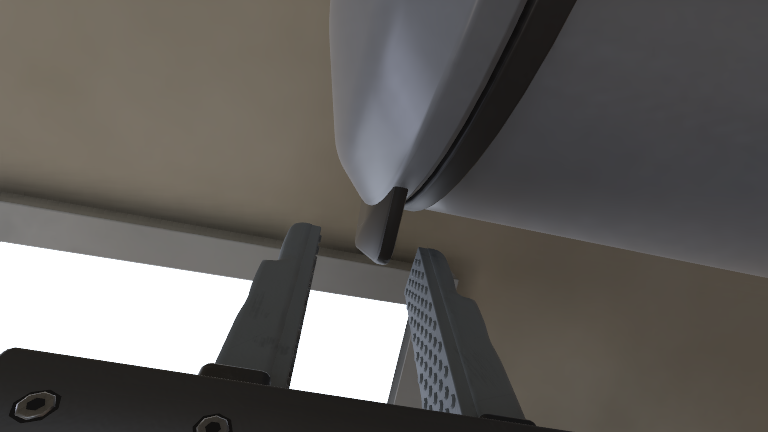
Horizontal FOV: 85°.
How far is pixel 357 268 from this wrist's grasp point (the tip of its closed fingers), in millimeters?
302

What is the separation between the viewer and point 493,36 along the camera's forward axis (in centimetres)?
8.5

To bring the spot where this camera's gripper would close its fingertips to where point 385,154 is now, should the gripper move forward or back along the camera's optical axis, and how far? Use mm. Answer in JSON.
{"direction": "back", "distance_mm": 28}

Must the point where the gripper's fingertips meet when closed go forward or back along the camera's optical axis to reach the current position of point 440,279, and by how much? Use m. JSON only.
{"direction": "back", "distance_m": 0.021}

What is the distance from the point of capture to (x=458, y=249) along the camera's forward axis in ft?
1.643

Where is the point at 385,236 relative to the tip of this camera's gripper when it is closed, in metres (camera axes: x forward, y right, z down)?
(-0.017, 0.008, -0.009)

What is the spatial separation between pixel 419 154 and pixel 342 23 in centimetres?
5.7

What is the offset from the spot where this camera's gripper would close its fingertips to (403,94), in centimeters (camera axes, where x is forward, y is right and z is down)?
(-4.8, 1.2, -4.6)

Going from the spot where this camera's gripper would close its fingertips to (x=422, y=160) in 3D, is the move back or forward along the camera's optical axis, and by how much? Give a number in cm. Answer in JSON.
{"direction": "back", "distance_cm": 3.6}

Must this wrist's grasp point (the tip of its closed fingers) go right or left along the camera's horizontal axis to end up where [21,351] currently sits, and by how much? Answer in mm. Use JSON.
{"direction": "left", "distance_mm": 42}

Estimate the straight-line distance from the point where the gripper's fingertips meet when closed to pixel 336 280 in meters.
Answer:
0.306

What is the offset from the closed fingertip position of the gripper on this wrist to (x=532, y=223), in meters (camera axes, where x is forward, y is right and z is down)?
(0.009, 0.064, -0.013)

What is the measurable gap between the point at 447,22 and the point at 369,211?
0.096 meters

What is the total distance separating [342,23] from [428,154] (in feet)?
0.190

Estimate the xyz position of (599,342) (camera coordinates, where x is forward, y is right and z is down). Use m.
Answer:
(0.556, 0.287, 0.169)

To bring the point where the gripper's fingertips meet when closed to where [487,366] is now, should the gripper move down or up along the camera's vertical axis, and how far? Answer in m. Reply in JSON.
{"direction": "down", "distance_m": 0.019}

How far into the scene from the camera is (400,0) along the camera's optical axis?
0.306ft

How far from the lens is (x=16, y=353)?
0.183 feet

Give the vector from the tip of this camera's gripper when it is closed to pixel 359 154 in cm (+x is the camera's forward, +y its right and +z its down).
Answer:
(-1.2, -0.1, -3.7)

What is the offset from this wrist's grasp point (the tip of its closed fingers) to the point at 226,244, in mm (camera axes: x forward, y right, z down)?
(274, -153, 13)
